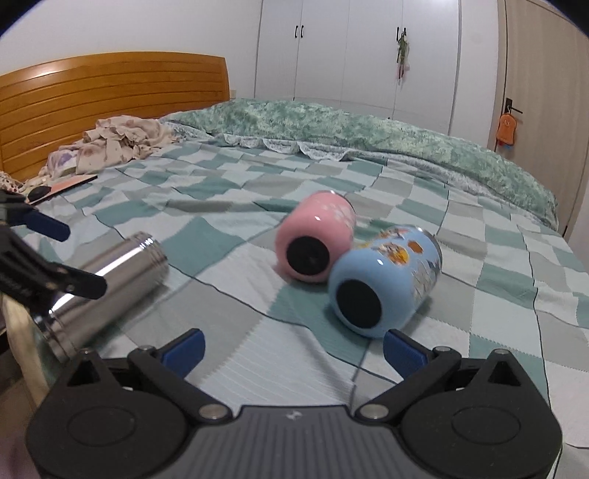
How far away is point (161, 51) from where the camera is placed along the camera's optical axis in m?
1.199

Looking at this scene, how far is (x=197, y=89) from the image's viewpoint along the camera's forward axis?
1583 millimetres

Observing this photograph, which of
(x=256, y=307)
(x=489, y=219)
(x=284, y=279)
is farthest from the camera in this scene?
(x=489, y=219)

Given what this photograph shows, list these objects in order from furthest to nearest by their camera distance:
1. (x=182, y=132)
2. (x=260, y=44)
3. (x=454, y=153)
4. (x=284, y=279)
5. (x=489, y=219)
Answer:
1. (x=260, y=44)
2. (x=182, y=132)
3. (x=454, y=153)
4. (x=489, y=219)
5. (x=284, y=279)

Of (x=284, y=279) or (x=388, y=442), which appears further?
(x=284, y=279)

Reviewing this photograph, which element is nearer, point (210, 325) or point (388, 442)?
point (388, 442)

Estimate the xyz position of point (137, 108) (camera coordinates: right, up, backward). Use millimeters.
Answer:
(-954, 935, -1238)

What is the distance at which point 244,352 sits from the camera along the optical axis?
21.2 cm

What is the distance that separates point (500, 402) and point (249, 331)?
0.207 metres

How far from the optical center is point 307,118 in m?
1.061

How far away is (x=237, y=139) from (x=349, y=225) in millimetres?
850

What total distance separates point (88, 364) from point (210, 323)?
169 millimetres

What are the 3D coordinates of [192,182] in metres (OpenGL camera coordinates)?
(-0.241, 0.190, -0.581)

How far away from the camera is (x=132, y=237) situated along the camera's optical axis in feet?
0.834

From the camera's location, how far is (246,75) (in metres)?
2.029

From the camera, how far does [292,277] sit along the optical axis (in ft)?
0.990

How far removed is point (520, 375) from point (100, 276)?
0.791 ft

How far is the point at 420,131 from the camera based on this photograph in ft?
2.713

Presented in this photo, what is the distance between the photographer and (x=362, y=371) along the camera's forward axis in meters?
0.200

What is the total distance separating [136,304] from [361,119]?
1013mm

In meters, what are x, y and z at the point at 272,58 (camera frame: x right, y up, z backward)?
(-0.220, 1.872, -1.954)

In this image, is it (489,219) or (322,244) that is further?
(489,219)

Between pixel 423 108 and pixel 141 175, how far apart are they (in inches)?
74.47
